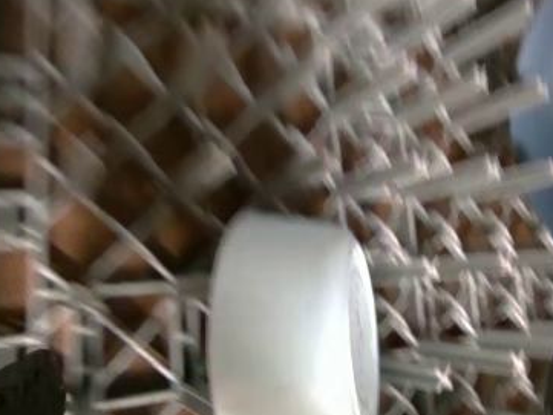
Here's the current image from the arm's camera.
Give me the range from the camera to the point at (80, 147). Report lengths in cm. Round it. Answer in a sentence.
Relative to the camera, the point at (80, 147) sits at a depth of 27 centimetres.
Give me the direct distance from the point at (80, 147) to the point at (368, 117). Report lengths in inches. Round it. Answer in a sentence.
The distance of the point at (80, 147) from the point at (368, 117) is about 7 inches.
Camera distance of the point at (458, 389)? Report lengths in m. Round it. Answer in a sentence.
From where the picture was taken, the point at (458, 389) is about 0.34 metres away.
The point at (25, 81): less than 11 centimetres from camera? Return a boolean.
False
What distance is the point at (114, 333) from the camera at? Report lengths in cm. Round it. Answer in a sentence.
The point at (114, 333) lies at roughly 26 centimetres from the camera.
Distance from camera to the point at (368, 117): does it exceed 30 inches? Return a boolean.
False
